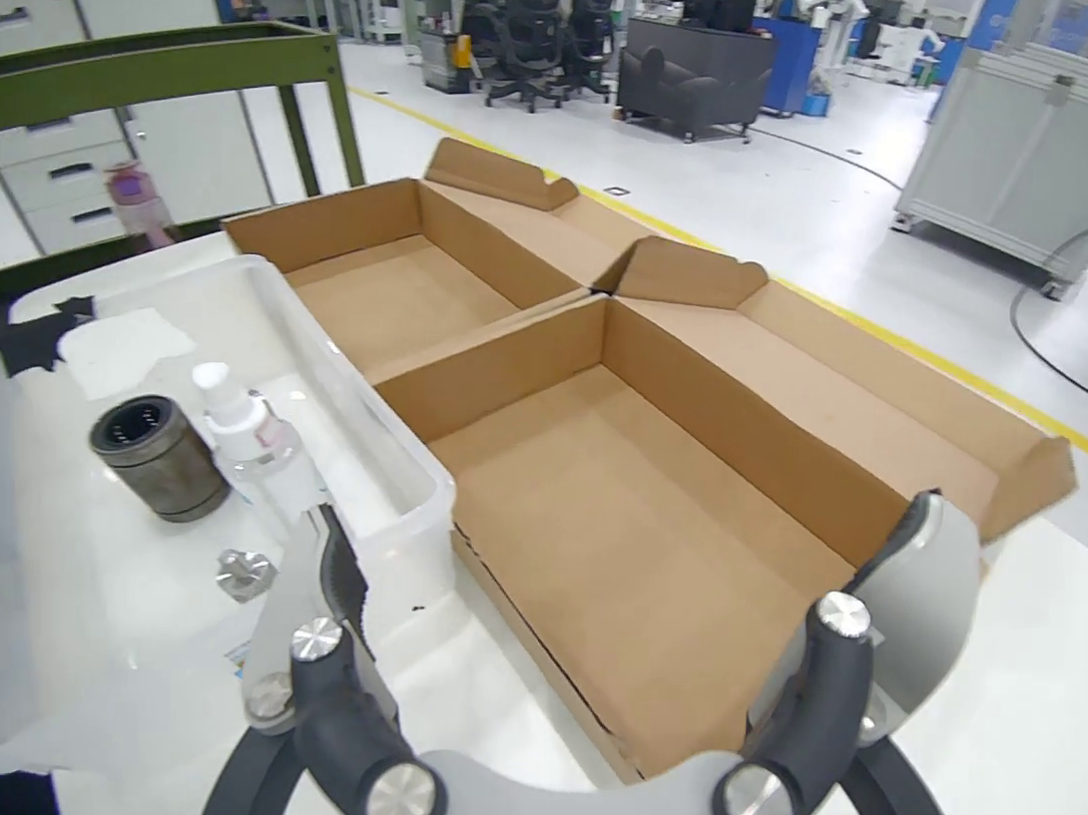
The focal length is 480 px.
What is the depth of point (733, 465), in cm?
37.5
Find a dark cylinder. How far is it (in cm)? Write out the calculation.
Pixel: (159, 455)
Edge pixels: (115, 406), (212, 510)
Size in pixels = √((212 − 115)² + (510 − 406)²) = 142 px
Physical size ≈ 8.5 cm
Distance from the camera = focal length × physical size / size in pixels = 480 × 8.5 / 142 = 28.7 cm
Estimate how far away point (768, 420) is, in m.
0.335
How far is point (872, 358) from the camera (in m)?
0.481
